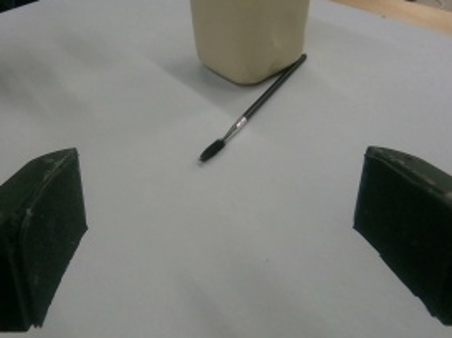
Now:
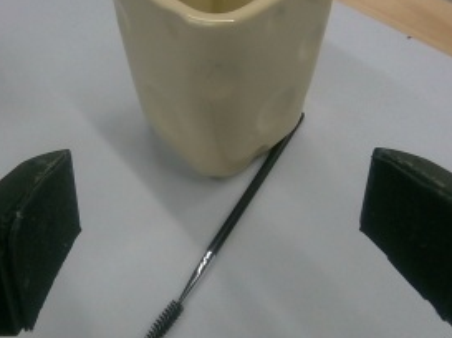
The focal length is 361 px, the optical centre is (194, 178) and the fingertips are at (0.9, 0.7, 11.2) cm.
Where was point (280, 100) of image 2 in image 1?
[287, 20]
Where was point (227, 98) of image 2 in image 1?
[253, 7]
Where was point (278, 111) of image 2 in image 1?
[286, 32]
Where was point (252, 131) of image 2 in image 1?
[269, 42]
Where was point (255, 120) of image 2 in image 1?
[270, 32]
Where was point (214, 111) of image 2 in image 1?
[243, 22]
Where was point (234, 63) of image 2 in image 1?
out of view
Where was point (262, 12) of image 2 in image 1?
out of view
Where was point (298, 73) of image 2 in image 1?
[298, 2]
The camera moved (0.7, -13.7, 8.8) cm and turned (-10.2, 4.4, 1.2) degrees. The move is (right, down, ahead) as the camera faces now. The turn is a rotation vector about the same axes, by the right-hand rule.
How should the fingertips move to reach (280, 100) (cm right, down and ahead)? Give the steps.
Match in image 1: (287, 20)
Lens distortion: small
Corrected for the turn = (287, 20) rotated by (10.2, -4.4, -1.2) degrees = (261, -62)
Shift in y = -62 - 100 = -162 px
Pixels from centre = -62 - 178 = -240 px
Depth = (focal length * move down - pixels from centre * move ahead) / shift = (361 * (-13.7) - (-240) * 8.8) / (-162) = (-4945.7 - (-2112)) / (-162) = -2833.7 / (-162) = 17.5 cm
Right of the camera = (x - centre x) * depth / focal length = (280 - 194) * 17.5 / 361 = 4.2 cm
Down from the camera = (y - centre y) * depth / focal length = (100 - 178) * 17.5 / 361 = -3.8 cm
Offset = (right, down, depth) - fingertips = (4.2, -3.8, 17.5) - (0.9, 0.7, 11.2) = (3.3, -4.5, 6.3) cm
Is that point where the fingertips would close? no
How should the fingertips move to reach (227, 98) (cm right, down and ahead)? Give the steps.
Match in image 1: (253, 7)
Lens distortion: small
Corrected for the turn = (253, 7) rotated by (10.2, -4.4, -1.2) degrees = (225, -79)
Shift in y = -79 - 98 = -177 px
Pixels from centre = -79 - 178 = -257 px
Depth = (focal length * move down - pixels from centre * move ahead) / shift = (361 * (-13.7) - (-257) * 8.8) / (-177) = (-4945.7 - (-2261.6)) / (-177) = -2684.1 / (-177) = 15.2 cm
Right of the camera = (x - centre x) * depth / focal length = (227 - 194) * 15.2 / 361 = 1.4 cm
Down from the camera = (y - centre y) * depth / focal length = (98 - 178) * 15.2 / 361 = -3.4 cm
Offset = (right, down, depth) - fingertips = (1.4, -3.4, 15.2) - (0.9, 0.7, 11.2) = (0.5, -4.1, 4.0) cm
Is that point where the fingertips would close? no
